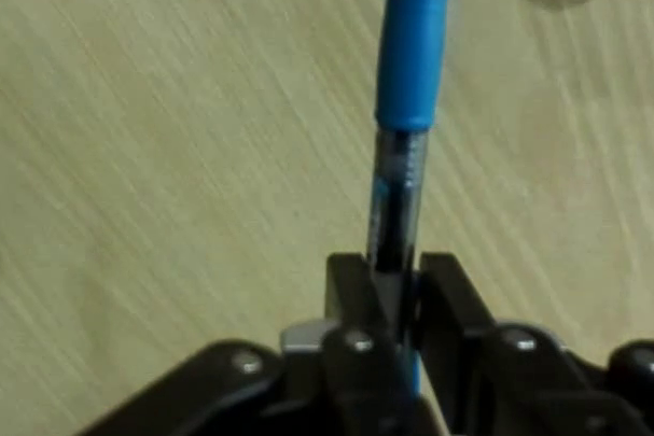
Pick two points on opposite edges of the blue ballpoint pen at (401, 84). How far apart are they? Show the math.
Real size: about 1.1 cm
Edges: (377, 82), (438, 89)
Apparent size = sqrt((438 - 377)^2 + (89 - 82)^2) = 61 px
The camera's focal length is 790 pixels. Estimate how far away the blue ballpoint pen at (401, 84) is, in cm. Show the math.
Distance = focal length * real size / apparent size = 790 * 1.1 / 61 = 14.2 cm
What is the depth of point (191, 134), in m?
0.34
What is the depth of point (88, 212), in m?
0.36
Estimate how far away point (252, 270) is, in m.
0.38
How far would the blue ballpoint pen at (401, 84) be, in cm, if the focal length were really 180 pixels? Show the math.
Distance = focal length * real size / apparent size = 180 * 1.1 / 61 = 3.2 cm
